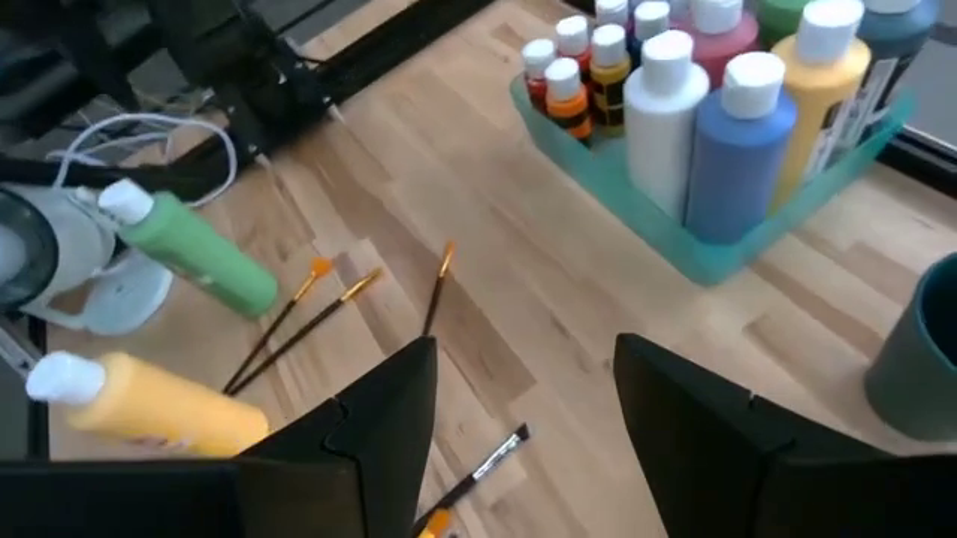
**Question:** Please say distance from gripper finger tip until the white cap at (x=68, y=378).
1) 30.2 centimetres
2) 14.0 centimetres
3) 6.5 centimetres
**Answer:** 1) 30.2 centimetres

**Question:** Which side of the fingers is the cup on, and how far over?
1) left 19.8 centimetres
2) right 19.8 centimetres
**Answer:** 2) right 19.8 centimetres

**Question:** Horizontally speaking, is the thin paintbrush at (x=367, y=281) right of the tool tip?
1) No
2) Yes
**Answer:** 1) No

**Question:** In the approach direction, what's the distance between the fingertips and the thin paintbrush at (x=367, y=281)?
1) 9.4 centimetres
2) 17.5 centimetres
3) 5.1 centimetres
4) 32.5 centimetres
**Answer:** 4) 32.5 centimetres

**Question:** Is the green bottle at (x=160, y=226) left or right of the gripper, and by how much?
1) right 26.0 centimetres
2) left 26.0 centimetres
**Answer:** 2) left 26.0 centimetres

